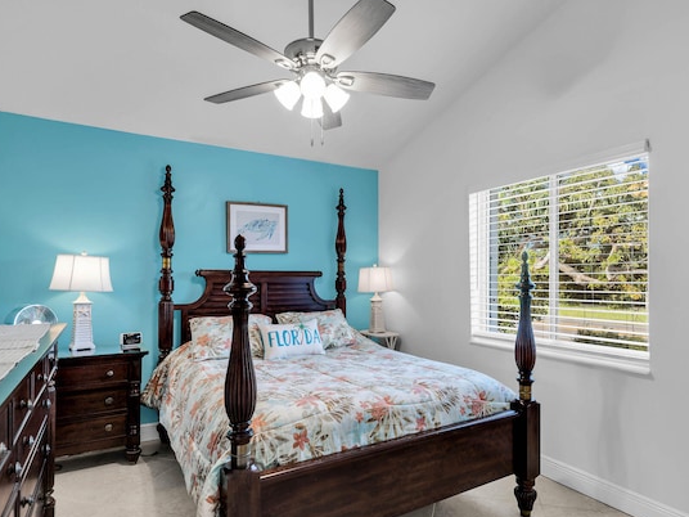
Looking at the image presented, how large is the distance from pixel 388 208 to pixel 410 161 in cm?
56

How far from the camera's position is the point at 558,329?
3.00 metres

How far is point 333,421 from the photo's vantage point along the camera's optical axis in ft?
6.56

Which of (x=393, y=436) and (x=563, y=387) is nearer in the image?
(x=393, y=436)

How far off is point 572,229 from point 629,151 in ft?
2.00

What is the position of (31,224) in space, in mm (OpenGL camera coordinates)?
(-2217, 241, -3395)

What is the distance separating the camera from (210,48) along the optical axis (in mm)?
2949

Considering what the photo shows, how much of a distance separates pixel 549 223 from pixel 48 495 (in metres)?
3.25

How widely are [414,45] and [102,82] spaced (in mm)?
2115

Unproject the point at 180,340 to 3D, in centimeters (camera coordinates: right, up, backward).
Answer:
(-134, -67, -384)

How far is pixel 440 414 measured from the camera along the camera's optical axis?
225 centimetres

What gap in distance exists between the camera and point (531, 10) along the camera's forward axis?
2959mm

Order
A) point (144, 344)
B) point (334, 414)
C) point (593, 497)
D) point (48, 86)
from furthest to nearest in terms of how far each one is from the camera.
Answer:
point (144, 344)
point (48, 86)
point (593, 497)
point (334, 414)

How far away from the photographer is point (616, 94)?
2594 mm

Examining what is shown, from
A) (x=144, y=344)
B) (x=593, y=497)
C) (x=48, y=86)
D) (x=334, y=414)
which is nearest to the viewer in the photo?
(x=334, y=414)

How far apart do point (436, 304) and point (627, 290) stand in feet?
5.45

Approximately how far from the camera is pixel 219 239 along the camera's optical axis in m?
4.05

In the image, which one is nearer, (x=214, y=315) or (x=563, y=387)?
(x=563, y=387)

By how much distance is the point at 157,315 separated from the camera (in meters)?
3.79

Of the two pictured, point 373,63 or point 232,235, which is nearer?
point 373,63

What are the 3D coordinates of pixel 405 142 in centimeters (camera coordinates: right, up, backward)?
(59, 112, -438)

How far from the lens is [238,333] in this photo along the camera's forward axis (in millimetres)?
1746

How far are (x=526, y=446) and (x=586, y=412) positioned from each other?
57 centimetres
